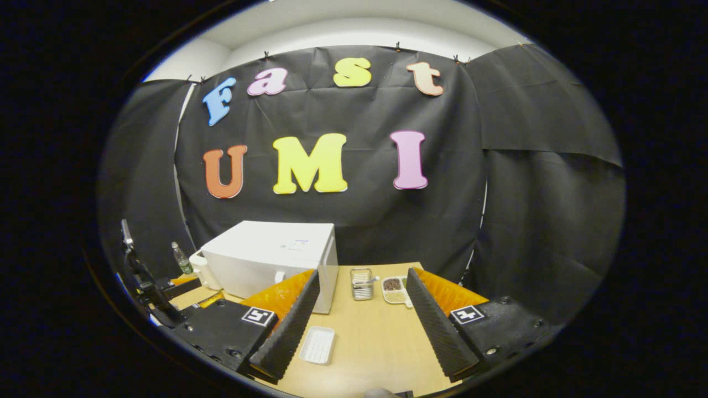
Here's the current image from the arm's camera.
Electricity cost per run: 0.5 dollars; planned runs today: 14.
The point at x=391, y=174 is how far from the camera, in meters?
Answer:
0.786
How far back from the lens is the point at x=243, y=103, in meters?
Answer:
0.667
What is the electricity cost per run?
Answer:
0.5 dollars
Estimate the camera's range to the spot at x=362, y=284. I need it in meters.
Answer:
0.566
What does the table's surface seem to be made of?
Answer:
Light-coloured wood
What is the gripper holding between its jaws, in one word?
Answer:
Nothing
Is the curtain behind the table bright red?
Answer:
No, the curtain is black.
